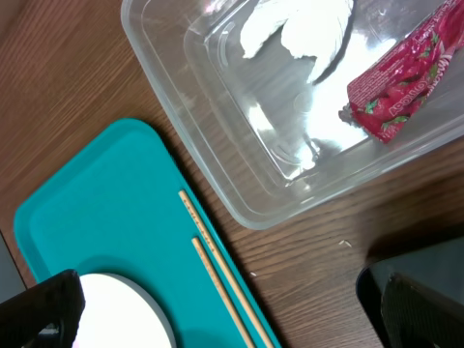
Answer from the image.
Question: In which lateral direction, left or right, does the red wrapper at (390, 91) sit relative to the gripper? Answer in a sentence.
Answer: Horizontally, the red wrapper at (390, 91) is offset from the gripper to the right.

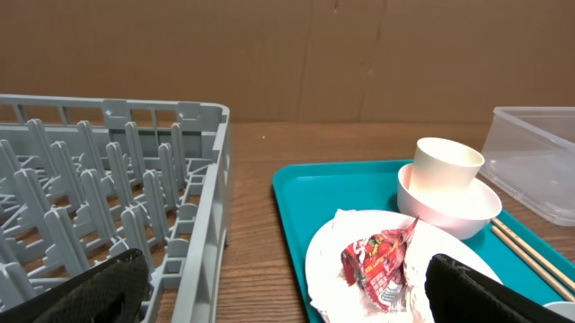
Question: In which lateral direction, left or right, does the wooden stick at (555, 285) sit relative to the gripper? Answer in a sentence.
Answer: Horizontally, the wooden stick at (555, 285) is offset from the gripper to the right.

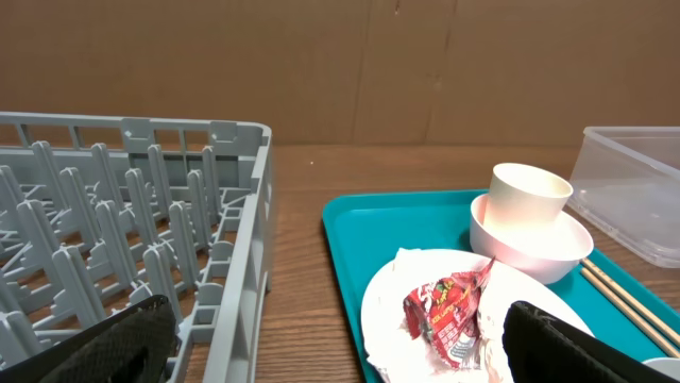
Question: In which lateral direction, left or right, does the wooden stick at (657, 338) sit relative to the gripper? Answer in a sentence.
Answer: Horizontally, the wooden stick at (657, 338) is offset from the gripper to the right.

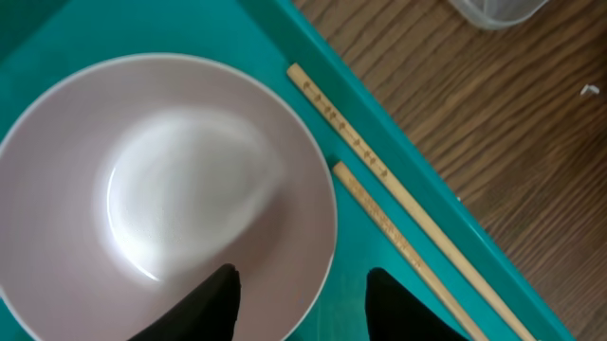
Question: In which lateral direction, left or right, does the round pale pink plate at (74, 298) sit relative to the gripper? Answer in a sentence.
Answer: Horizontally, the round pale pink plate at (74, 298) is offset from the gripper to the left.

